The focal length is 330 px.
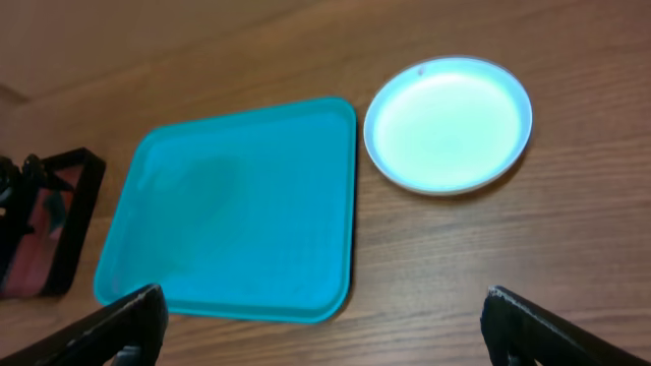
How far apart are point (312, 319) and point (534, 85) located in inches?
14.65

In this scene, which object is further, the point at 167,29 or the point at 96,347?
the point at 167,29

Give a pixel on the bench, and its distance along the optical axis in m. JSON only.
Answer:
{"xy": [488, 265], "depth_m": 0.329}

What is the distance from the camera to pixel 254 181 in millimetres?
480

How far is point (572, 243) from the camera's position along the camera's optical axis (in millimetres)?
311

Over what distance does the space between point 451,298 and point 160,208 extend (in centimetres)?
44.3

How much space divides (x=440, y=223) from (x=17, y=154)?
95.9cm

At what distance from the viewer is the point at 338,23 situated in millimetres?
554

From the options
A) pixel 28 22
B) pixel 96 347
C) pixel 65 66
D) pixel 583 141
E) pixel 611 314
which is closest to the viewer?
pixel 96 347

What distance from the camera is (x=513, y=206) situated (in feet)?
1.125

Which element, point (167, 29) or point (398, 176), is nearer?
point (398, 176)

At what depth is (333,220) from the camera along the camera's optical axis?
410 mm

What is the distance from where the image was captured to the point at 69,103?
0.788m

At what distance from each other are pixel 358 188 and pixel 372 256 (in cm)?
8.8

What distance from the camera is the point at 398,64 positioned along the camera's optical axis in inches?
18.63

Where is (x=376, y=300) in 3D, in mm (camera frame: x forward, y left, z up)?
(355, -58, -128)

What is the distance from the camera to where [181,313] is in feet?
1.417

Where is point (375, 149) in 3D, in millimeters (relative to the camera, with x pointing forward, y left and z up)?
(412, -66, 40)
